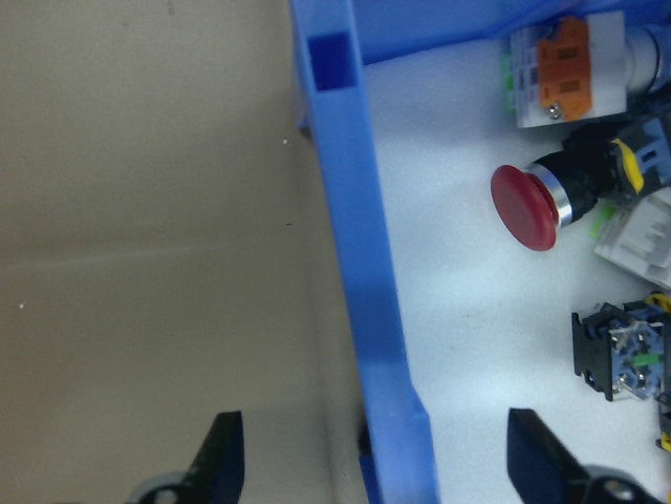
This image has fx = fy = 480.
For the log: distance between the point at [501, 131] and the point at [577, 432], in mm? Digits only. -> 177
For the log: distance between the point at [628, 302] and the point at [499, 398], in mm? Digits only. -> 89
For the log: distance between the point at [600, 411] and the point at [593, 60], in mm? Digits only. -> 193
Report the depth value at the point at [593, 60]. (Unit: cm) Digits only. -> 21.9
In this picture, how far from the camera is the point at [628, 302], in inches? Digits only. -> 10.6
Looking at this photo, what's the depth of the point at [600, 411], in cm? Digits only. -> 28.1
